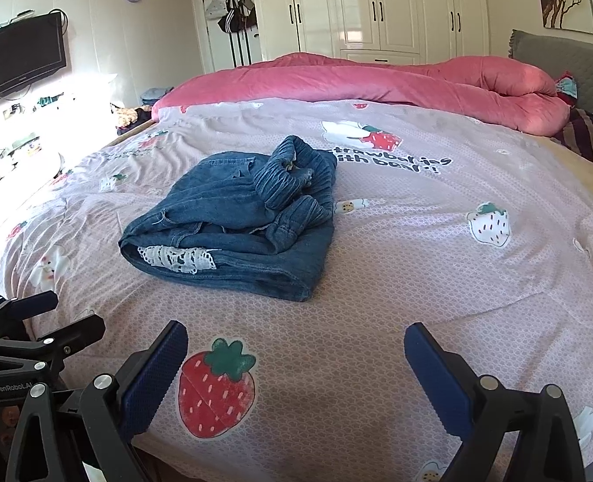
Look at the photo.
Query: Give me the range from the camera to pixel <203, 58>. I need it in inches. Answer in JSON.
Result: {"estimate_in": 111}
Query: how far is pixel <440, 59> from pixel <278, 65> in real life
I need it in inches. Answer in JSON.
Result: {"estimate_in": 75}
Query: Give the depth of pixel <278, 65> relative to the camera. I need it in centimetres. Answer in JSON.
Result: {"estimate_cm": 124}
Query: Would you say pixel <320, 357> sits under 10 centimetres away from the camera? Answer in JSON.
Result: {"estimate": false}
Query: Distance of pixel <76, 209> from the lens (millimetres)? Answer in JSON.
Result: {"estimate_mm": 366}
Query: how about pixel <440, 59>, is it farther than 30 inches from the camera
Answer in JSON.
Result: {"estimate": true}
